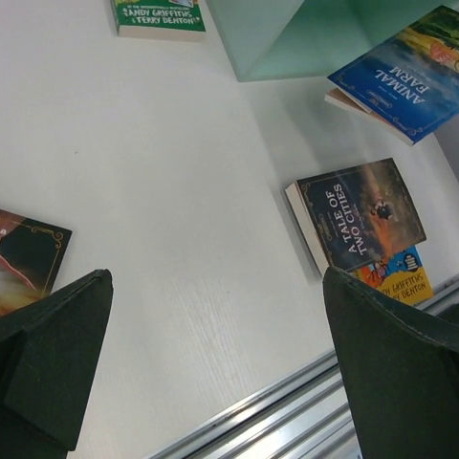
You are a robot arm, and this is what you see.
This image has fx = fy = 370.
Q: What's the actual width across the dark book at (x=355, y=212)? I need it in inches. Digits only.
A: 5.6
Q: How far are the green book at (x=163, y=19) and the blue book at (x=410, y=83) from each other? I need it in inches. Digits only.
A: 13.7
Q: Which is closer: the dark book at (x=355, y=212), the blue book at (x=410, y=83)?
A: blue book
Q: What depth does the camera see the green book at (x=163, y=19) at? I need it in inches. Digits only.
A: 21.2
